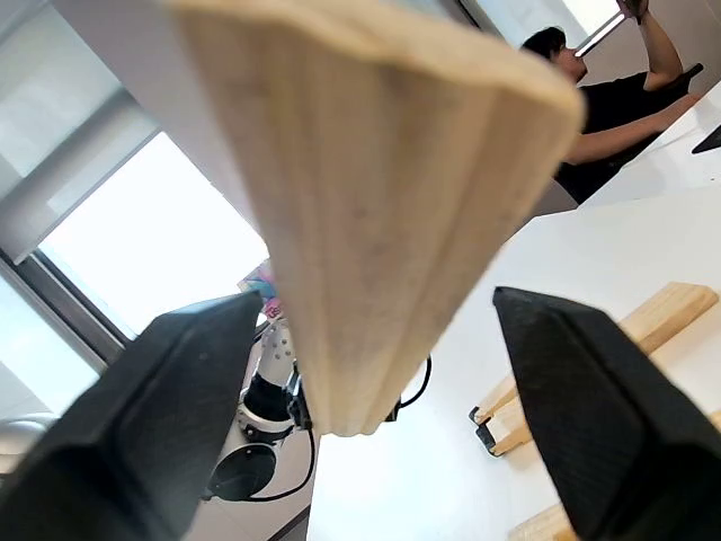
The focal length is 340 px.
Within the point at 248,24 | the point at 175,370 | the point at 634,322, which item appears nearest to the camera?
the point at 248,24

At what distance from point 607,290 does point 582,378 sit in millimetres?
440

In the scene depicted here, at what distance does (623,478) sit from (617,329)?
0.026 meters

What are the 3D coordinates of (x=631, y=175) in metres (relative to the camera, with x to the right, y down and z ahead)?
(0.505, -0.213, 0.650)

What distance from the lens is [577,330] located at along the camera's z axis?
63 millimetres

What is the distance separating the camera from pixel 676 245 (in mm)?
395

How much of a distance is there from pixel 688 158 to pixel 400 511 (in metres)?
0.679

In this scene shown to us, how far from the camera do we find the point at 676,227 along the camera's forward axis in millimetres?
423

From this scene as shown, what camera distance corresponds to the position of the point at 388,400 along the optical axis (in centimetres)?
12.6

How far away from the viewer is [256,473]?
0.380 meters

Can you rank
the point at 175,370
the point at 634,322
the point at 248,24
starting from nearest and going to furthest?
the point at 248,24 → the point at 175,370 → the point at 634,322

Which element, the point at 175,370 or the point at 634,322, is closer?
the point at 175,370

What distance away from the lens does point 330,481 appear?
0.505 meters

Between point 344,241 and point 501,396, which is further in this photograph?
point 501,396

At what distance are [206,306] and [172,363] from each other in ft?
0.060

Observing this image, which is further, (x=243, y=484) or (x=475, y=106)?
(x=243, y=484)

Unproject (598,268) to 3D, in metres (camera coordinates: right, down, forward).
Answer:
(0.318, -0.025, 0.468)

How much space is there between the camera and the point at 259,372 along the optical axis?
394mm

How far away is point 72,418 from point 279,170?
0.052 meters

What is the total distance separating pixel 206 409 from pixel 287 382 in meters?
0.342

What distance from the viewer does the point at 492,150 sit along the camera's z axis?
0.059 metres

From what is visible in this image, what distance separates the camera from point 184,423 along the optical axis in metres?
0.065

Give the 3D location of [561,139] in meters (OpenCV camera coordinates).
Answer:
(0.034, -0.026, 0.060)
